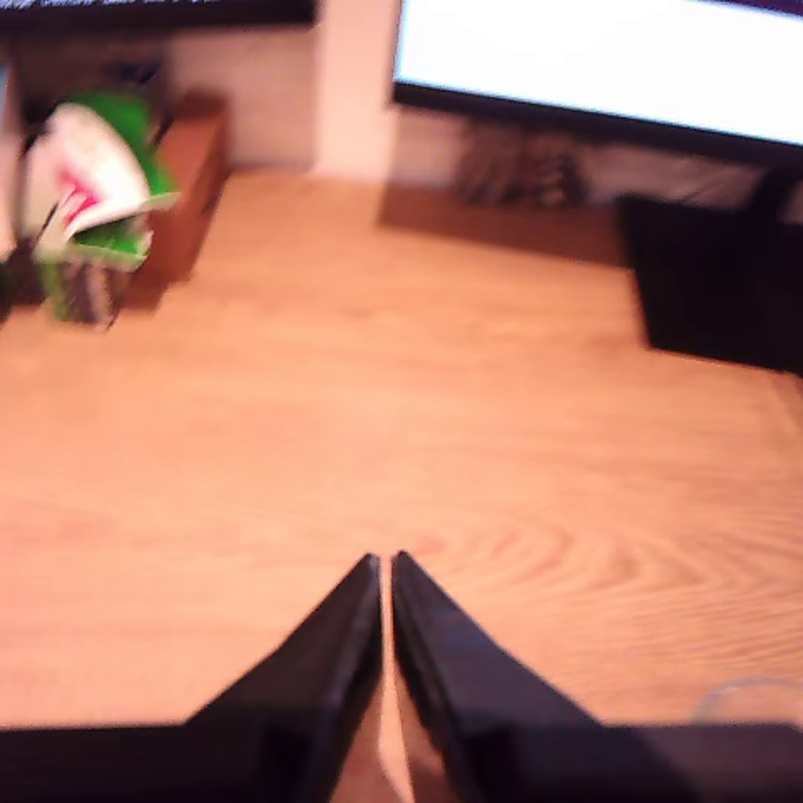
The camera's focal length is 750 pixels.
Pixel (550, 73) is fourteen centimetres above the tabletop.
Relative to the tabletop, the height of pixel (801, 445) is zero centimetres.
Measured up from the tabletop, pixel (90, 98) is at eight centimetres.
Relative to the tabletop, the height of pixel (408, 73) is thirteen centimetres.
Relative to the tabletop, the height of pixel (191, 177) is five centimetres.
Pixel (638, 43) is sixteen centimetres above the tabletop.
